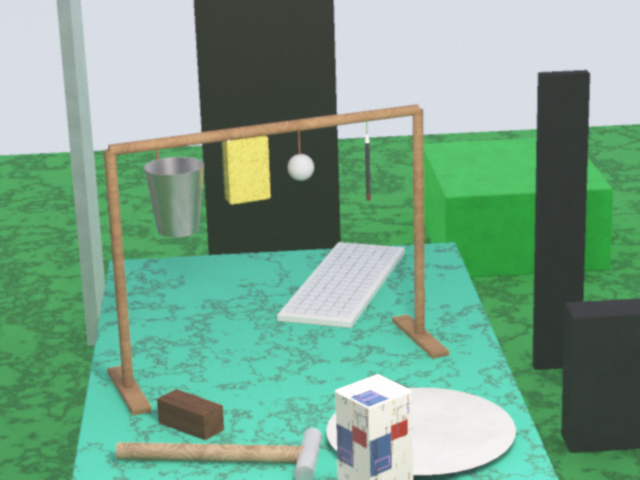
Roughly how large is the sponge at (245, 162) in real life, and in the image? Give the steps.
Real size: about 9.7 cm
Opposite edges: (244, 138), (247, 201)
Apparent size = sqrt((247 - 244)^2 + (201 - 138)^2) = 63 px
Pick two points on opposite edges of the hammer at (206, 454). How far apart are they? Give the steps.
Real size: about 28.2 cm
Opposite edges: (116, 454), (318, 454)
Apparent size = 318 - 116 = 202 px
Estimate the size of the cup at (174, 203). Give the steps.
Real size: about 12.2 cm
Opposite edges: (174, 157), (174, 236)
Apparent size = 236 - 157 = 79 px
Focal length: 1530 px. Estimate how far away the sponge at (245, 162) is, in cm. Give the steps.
Depth = focal length * real size / apparent size = 1530 * 9.7 / 63 = 235.6 cm
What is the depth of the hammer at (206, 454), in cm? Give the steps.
Depth = focal length * real size / apparent size = 1530 * 28.2 / 202 = 213.6 cm
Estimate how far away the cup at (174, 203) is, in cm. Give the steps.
Depth = focal length * real size / apparent size = 1530 * 12.2 / 79 = 236.3 cm
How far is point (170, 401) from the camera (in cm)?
221.9
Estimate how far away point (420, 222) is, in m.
2.42
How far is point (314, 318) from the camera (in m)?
2.56
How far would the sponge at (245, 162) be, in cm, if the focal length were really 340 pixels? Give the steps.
Depth = focal length * real size / apparent size = 340 * 9.7 / 63 = 52.3 cm
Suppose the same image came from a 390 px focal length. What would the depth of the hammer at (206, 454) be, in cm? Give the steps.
Depth = focal length * real size / apparent size = 390 * 28.2 / 202 = 54.4 cm
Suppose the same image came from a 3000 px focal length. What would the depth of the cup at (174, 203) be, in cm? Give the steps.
Depth = focal length * real size / apparent size = 3000 * 12.2 / 79 = 463.3 cm
